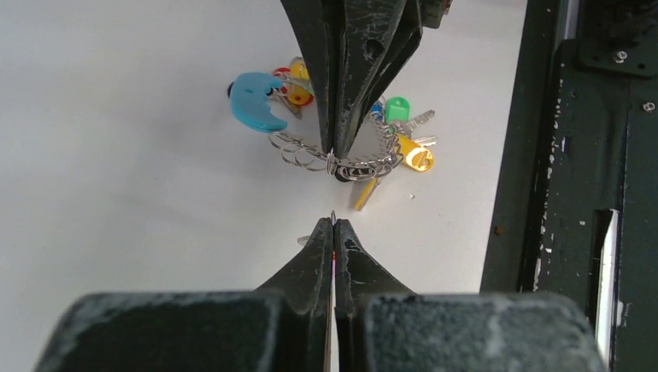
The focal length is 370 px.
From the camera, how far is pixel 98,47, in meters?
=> Pixel 98,47 is at a depth of 0.409 meters.
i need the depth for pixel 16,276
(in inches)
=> The distance from the camera to pixel 16,276 is 13.2 inches.
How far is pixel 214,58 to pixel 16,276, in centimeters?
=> As the crow flies, pixel 214,58 to pixel 16,276 is 27.3 centimeters.
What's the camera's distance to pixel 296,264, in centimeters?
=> In this image, the depth of pixel 296,264 is roughly 9.7 centimeters.
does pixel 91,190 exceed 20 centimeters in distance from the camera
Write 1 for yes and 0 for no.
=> 1
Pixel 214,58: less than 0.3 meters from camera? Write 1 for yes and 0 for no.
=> 0
